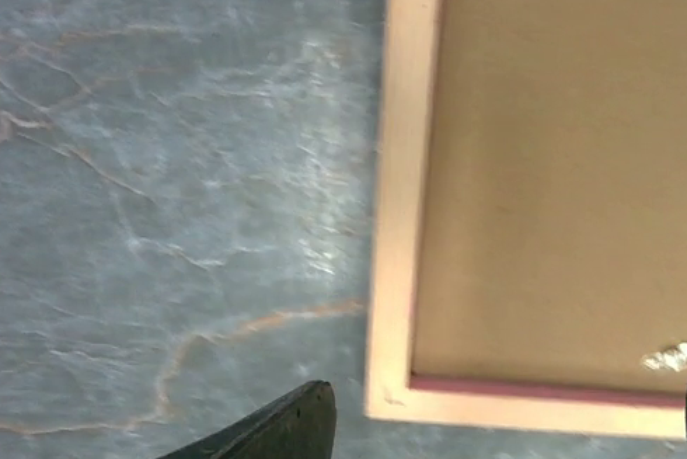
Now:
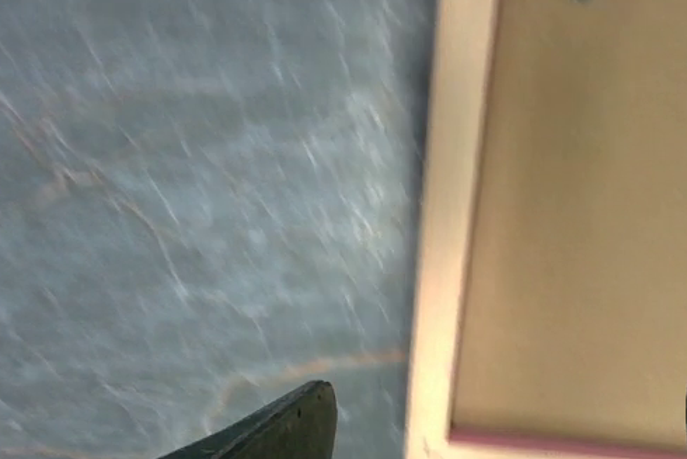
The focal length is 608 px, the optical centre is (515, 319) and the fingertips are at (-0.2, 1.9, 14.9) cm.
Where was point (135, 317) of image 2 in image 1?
[84, 273]
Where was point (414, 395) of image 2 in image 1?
[373, 346]
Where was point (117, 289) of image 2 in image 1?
[64, 244]
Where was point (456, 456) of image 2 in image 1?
[417, 405]
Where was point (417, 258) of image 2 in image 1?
[374, 206]
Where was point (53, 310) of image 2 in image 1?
out of view
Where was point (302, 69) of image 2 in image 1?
[256, 12]
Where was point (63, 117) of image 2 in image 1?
[9, 60]
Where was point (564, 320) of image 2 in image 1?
[519, 264]
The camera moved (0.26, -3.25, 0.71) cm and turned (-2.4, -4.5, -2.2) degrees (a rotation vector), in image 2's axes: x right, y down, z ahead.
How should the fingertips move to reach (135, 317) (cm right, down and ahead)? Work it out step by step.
Same point in image 1: (84, 273)
Lens distortion: small
Corrected for the turn = (84, 273) rotated by (2.4, 4.5, 2.2) degrees = (153, 235)
Disparity in y = 235 − 317 = -82 px
Pixels from centre = 235 − 319 = -84 px
Depth = (focal length × move down − pixels from centre × move ahead) ÷ disparity = (608 × (-3.25) − (-84) × 0.71) ÷ (-82) = (-1976 − (-59.64)) ÷ (-82) = -1916.36 ÷ (-82) = 23.4 cm
Right of the camera ≈ -14.8 cm
Down from the camera ≈ -0.1 cm
Offset = (right, down, depth) − fingertips = (-14.8, -0.1, 23.4) − (-0.2, 1.9, 14.9) = (-14.6, -2.0, 8.5) cm
Between the fingers? no
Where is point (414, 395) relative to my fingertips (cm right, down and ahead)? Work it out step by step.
Same point in image 1: (373, 346)
Lens distortion: small
Corrected for the turn = (373, 346) rotated by (2.4, 4.5, 2.2) degrees = (422, 316)
Disparity in y = 316 − 395 = -79 px
Pixels from centre = 316 − 319 = -3 px
Depth = (focal length × move down − pixels from centre × move ahead) ÷ disparity = (608 × (-3.25) − (-3) × 0.71) ÷ (-79) = (-1976 − (-2.13)) ÷ (-79) = -1973.87 ÷ (-79) = 25.0 cm
Right of the camera = (x − centre x) × depth ÷ focal length = (414 − 515) × 25.0 ÷ 608 = -4.2 cm
Down from the camera = (y − centre y) × depth ÷ focal length = (395 − 319) × 25.0 ÷ 608 = 3.1 cm
Offset = (right, down, depth) − fingertips = (-4.2, 3.1, 25.0) − (-0.2, 1.9, 14.9) = (-4.0, 1.2, 10.1) cm
Between the fingers? no
